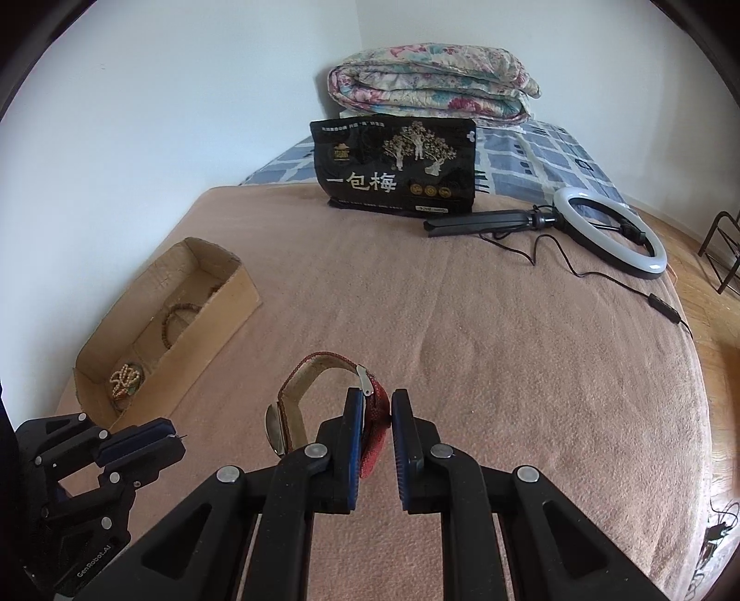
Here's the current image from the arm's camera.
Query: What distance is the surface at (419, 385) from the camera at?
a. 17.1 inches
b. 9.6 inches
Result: b
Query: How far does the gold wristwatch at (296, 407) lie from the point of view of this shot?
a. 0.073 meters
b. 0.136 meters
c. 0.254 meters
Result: b
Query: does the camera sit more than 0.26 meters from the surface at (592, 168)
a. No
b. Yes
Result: b
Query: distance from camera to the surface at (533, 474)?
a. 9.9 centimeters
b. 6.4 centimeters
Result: b
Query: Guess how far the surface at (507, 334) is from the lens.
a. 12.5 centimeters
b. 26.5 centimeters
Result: b
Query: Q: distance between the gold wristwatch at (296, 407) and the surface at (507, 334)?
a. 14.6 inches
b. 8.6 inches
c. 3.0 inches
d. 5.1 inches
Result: b
